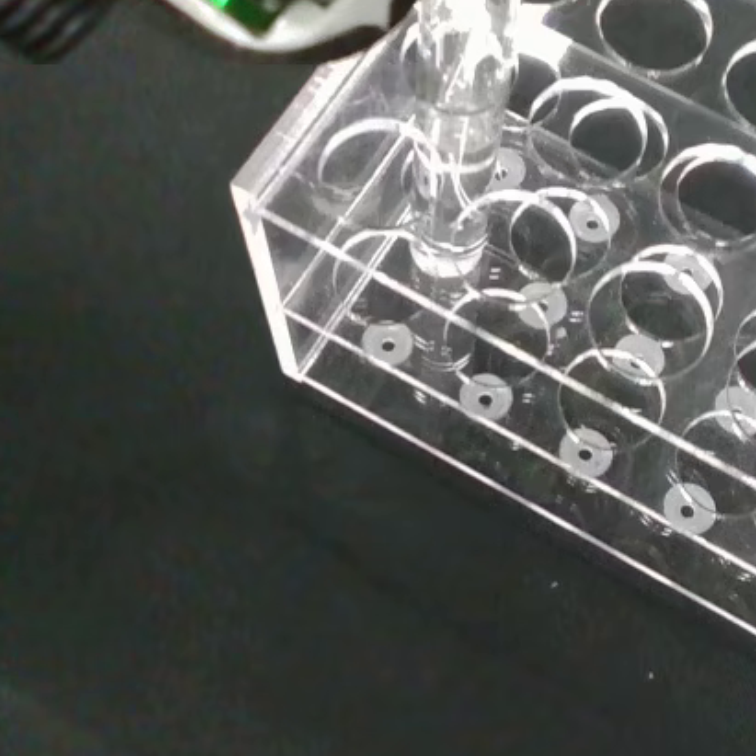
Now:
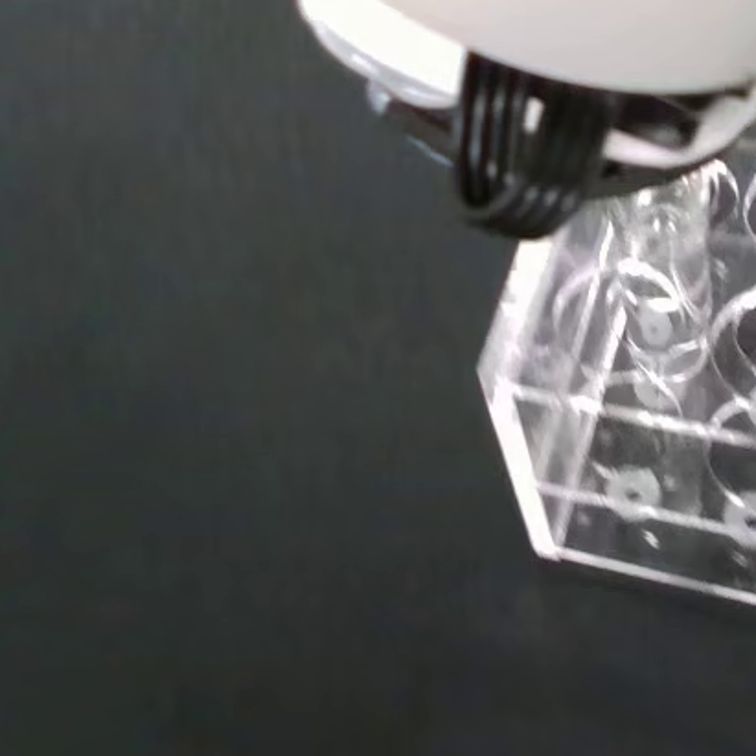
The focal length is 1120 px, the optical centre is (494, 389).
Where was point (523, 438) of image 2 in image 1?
[271, 262]
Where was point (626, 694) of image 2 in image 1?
[325, 524]
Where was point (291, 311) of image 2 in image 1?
[115, 77]
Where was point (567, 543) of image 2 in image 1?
[311, 373]
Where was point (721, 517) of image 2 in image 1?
[458, 390]
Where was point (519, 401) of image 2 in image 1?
[272, 226]
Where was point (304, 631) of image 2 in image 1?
[40, 390]
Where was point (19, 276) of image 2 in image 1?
out of view
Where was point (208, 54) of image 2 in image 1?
out of view
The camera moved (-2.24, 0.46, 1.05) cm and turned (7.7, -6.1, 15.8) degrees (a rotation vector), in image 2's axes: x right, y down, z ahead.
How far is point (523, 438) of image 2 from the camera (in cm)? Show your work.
In image 1: (271, 262)
Lens distortion: small
Without the rotation = (271, 262) rotated by (-7.7, 6.1, -15.8) degrees = (387, 460)
Parallax in x = 387 - 523 = -136 px
Pixels from centre = 387 - 494 = -107 px
Depth = (focal length · move right - pixels from centre · move ahead) / parallax = (1120 · (-2.24) - (-107) · 1.05) / (-136) = (-2508.8 - (-112.35)) / (-136) = -2396.45 / (-136) = 17.6 cm
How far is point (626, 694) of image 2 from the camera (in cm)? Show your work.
In image 1: (325, 524)
Lens distortion: small
Without the rotation = (325, 524) rotated by (-7.7, 6.1, -15.8) degrees = (506, 702)
Parallax in x = 506 - 626 = -120 px
Pixels from centre = 506 - 494 = 12 px
Depth = (focal length · move right - pixels from centre · move ahead) / parallax = (1120 · (-2.24) - 12 · 1.05) / (-120) = (-2508.8 - 12.6) / (-120) = -2521.4 / (-120) = 21.0 cm
